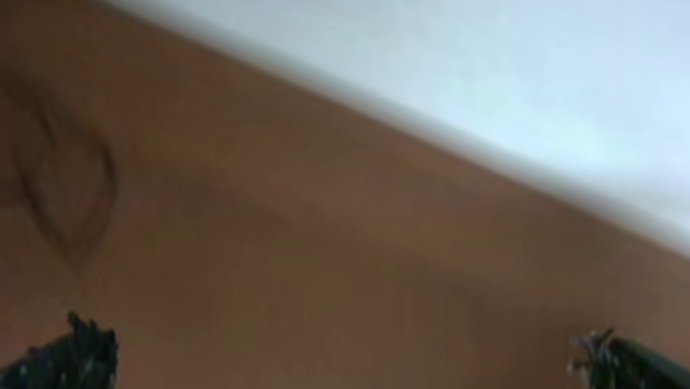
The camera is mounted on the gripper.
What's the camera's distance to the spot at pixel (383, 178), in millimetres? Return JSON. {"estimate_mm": 542}
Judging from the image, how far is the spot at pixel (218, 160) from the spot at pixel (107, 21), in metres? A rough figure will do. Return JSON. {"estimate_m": 0.20}
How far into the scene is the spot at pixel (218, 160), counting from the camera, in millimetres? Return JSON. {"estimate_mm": 501}
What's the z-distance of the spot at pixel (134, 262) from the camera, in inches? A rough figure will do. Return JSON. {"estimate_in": 17}
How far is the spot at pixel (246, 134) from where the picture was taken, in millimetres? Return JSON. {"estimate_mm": 522}
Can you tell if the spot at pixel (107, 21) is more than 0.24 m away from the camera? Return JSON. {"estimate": true}
